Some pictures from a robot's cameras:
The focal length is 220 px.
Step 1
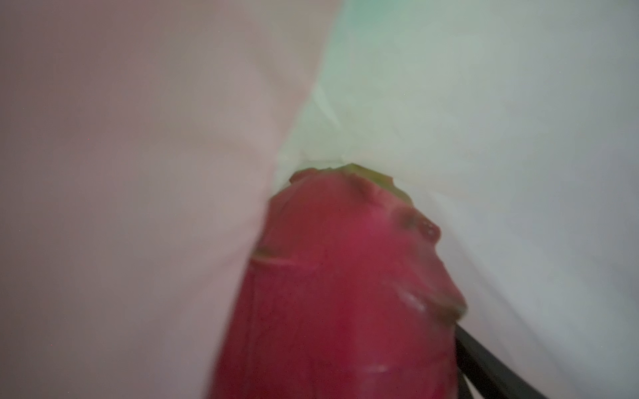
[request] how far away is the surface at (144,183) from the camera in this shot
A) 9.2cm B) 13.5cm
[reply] B) 13.5cm
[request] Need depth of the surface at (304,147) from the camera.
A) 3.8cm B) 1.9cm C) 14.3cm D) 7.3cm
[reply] C) 14.3cm
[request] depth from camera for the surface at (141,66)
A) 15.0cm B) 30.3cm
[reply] A) 15.0cm
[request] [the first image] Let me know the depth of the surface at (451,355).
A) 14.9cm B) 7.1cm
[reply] B) 7.1cm
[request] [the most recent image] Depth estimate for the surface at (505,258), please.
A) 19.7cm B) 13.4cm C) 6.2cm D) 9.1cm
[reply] B) 13.4cm
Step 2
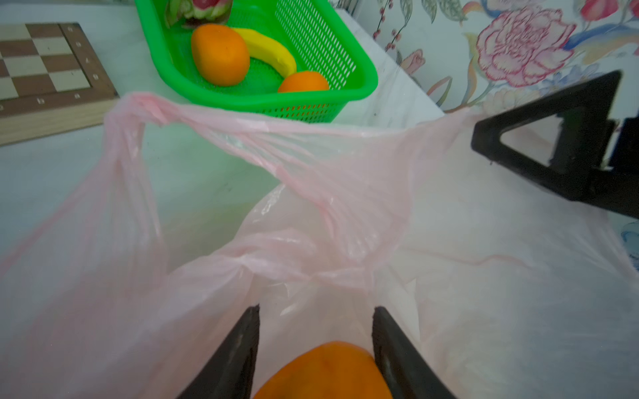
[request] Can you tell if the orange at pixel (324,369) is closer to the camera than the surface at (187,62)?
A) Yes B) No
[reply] A) Yes
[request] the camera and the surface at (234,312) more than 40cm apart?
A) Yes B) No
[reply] B) No
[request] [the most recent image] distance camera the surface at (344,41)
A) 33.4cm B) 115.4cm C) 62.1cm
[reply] A) 33.4cm
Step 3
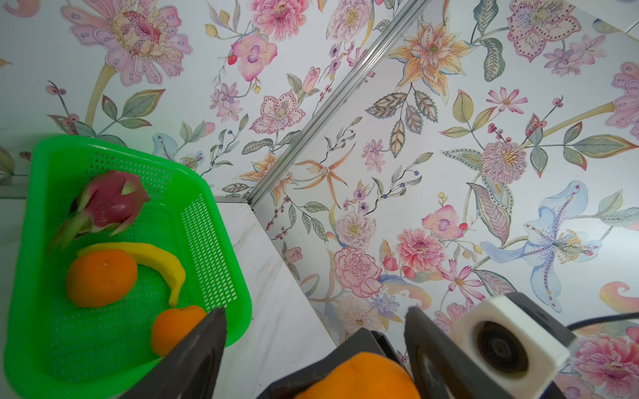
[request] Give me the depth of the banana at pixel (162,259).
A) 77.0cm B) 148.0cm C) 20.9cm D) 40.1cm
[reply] D) 40.1cm
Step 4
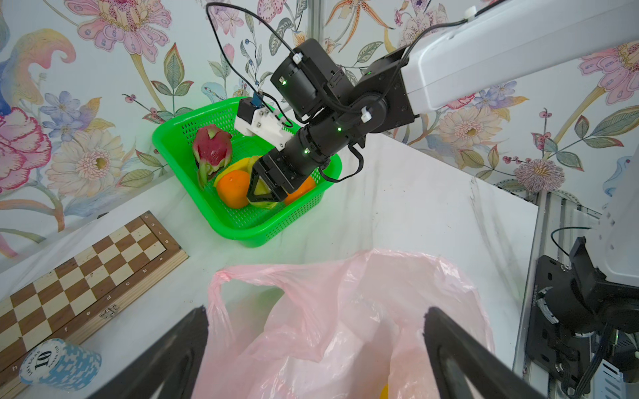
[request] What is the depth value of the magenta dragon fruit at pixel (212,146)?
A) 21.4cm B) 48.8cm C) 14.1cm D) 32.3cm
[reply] B) 48.8cm
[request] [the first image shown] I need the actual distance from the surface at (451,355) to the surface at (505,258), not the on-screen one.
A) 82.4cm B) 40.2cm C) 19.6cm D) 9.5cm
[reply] D) 9.5cm
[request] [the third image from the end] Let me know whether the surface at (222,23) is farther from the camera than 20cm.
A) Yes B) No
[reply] A) Yes
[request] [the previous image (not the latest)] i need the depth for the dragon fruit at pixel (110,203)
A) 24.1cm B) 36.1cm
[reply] B) 36.1cm
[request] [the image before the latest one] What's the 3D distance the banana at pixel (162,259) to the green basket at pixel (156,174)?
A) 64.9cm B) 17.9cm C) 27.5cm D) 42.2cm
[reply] B) 17.9cm
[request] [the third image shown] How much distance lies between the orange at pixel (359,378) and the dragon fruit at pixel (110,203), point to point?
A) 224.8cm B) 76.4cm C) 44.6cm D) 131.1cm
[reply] C) 44.6cm
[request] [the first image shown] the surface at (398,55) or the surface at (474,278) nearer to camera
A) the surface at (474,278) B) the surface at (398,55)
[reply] A) the surface at (474,278)
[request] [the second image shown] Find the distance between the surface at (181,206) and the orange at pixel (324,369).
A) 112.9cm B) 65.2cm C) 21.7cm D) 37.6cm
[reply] C) 21.7cm
